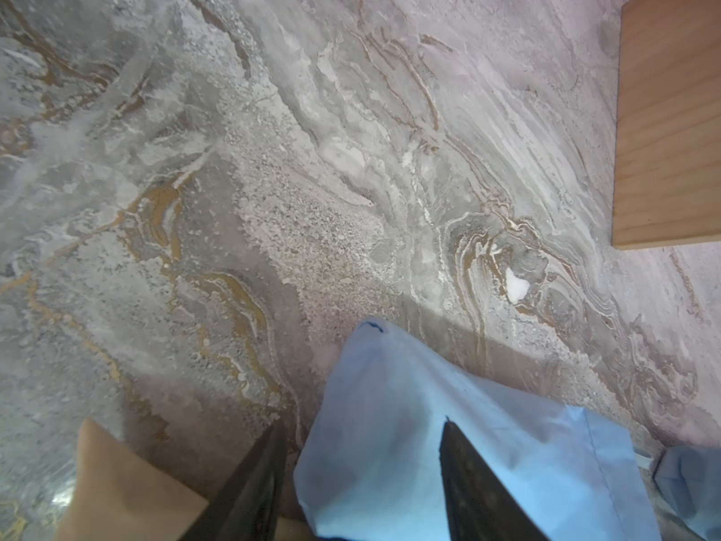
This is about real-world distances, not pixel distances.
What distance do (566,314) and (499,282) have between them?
0.206 feet

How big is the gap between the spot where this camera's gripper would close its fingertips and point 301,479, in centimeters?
2.7

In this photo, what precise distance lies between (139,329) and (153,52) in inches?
4.19

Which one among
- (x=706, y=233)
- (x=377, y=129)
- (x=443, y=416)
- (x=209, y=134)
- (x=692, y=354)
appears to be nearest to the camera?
(x=443, y=416)

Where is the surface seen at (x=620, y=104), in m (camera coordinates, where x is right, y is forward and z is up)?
(0.210, 0.242, 0.126)

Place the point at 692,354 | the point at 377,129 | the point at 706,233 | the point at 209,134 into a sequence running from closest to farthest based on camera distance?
the point at 209,134 → the point at 377,129 → the point at 706,233 → the point at 692,354

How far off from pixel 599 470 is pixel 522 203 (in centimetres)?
14.1

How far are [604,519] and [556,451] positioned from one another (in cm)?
3.9

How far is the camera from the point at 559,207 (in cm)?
21.1

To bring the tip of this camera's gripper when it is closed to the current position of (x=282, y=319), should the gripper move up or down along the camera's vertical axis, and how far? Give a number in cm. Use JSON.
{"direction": "up", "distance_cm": 2.8}

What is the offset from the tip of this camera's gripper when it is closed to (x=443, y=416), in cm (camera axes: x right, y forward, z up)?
(2.7, 0.6, 0.3)

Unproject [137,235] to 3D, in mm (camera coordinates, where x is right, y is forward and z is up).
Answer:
(-88, 120, 13)

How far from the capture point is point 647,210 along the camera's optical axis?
0.212 m

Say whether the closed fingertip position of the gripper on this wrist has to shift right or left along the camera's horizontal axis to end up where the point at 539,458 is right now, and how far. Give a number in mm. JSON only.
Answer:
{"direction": "right", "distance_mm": 67}

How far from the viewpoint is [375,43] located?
0.164 metres

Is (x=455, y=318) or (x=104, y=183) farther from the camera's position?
(x=455, y=318)

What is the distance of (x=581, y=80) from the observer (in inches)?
9.01

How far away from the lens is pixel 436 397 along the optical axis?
4.08 inches

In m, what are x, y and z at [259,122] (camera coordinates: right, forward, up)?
(-0.047, 0.139, 0.064)

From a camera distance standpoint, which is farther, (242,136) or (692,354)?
(692,354)

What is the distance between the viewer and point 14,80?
0.357 feet

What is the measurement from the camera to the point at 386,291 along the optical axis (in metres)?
0.159

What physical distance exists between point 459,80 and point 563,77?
3.92 inches

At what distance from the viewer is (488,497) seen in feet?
0.217

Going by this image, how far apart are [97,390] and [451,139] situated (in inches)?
7.90

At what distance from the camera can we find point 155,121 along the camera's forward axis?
0.124 m

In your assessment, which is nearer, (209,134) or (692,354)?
(209,134)
